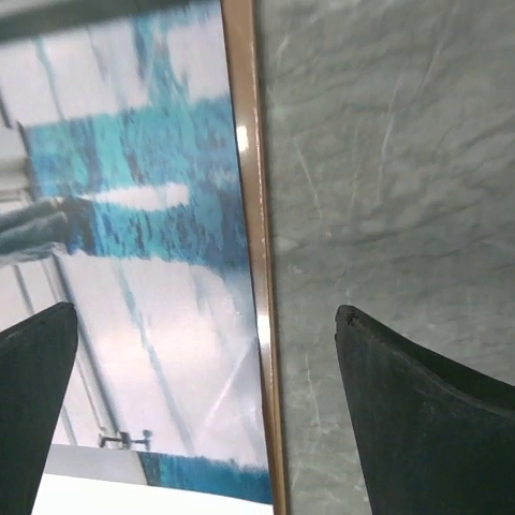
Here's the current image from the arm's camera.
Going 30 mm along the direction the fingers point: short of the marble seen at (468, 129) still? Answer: Yes.
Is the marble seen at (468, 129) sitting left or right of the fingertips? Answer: Right.
